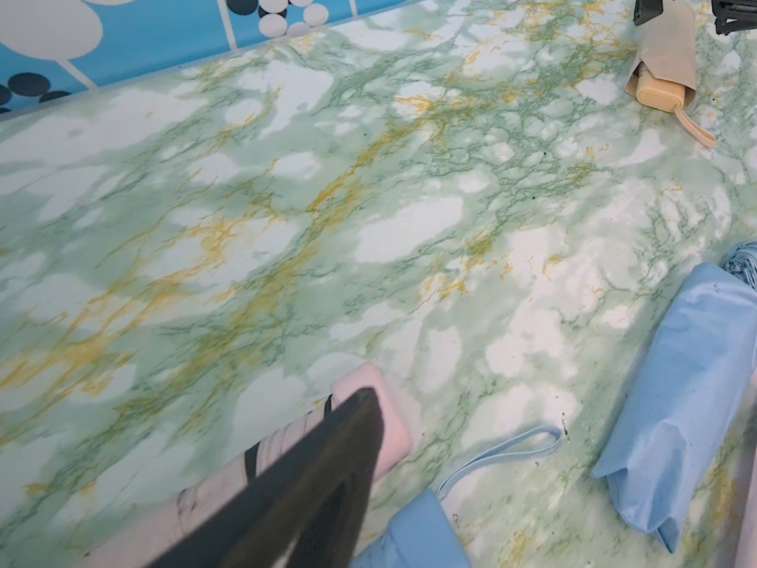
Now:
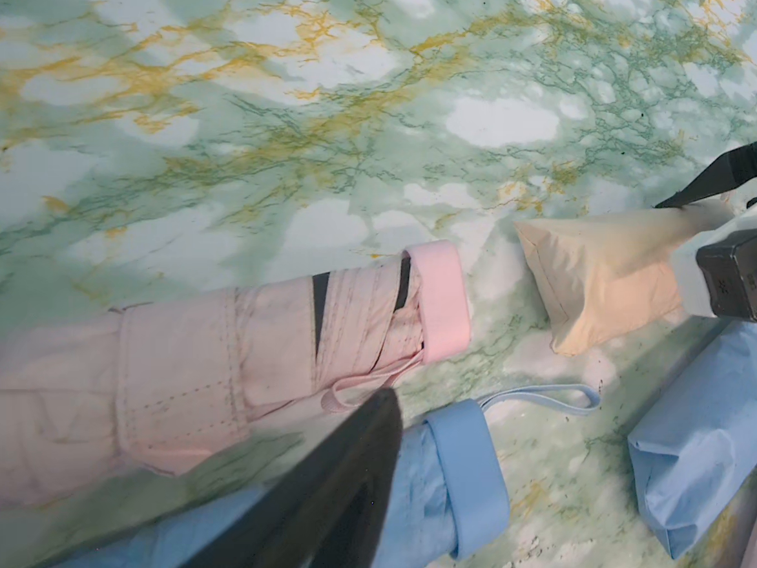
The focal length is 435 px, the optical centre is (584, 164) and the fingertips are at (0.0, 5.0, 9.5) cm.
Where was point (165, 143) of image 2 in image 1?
[111, 395]
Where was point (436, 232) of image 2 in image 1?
[368, 355]
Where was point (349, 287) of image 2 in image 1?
[278, 446]
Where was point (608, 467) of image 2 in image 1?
[590, 489]
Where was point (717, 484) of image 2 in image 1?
[680, 470]
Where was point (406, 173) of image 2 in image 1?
[328, 317]
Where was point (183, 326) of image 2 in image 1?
[135, 544]
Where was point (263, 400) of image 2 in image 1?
out of view
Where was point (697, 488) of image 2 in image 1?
[664, 482]
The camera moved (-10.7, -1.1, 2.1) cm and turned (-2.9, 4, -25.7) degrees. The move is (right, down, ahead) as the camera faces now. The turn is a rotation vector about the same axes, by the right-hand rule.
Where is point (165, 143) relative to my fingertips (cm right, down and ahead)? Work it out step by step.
Same point in image 1: (111, 395)
Lens distortion: small
Corrected for the turn = (111, 395) rotated by (2.9, -4, 25.7) degrees = (-8, 138)
Shift in x = -8 - 165 = -173 px
Pixels from centre = -8 - 584 = -592 px
Depth = (focal length · move right - pixels from centre · move ahead) / shift = (435 · (-10.7) - (-592) · 2.1) / (-173) = (-4654.5 - (-1243.2)) / (-173) = -3411.3 / (-173) = 19.7 cm
Right of the camera = (x - centre x) · depth / focal length = (165 - 584) · 19.7 / 435 = -19.0 cm
Down from the camera = (y - centre y) · depth / focal length = (143 - 164) · 19.7 / 435 = -1.0 cm
From the fingertips = (right, down, depth) - fingertips = (-19.0, -1.0, 19.7) - (0.0, 5.0, 9.5) = (-19.0, -6.0, 10.2) cm
Between the fingers? no
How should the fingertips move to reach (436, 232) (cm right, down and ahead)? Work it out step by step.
Same point in image 1: (368, 355)
Lens distortion: small
Corrected for the turn = (368, 355) rotated by (2.9, -4, 25.7) degrees = (274, 216)
Shift in x = 274 - 436 = -162 px
Pixels from centre = 274 - 584 = -310 px
Depth = (focal length · move right - pixels from centre · move ahead) / shift = (435 · (-10.7) - (-310) · 2.1) / (-162) = (-4654.5 - (-651)) / (-162) = -4003.5 / (-162) = 24.7 cm
Right of the camera ≈ -8.5 cm
Down from the camera ≈ 3.6 cm
From the fingertips = (right, down, depth) - fingertips = (-8.5, 3.6, 24.7) - (0.0, 5.0, 9.5) = (-8.5, -1.4, 15.2) cm
Between the fingers? no
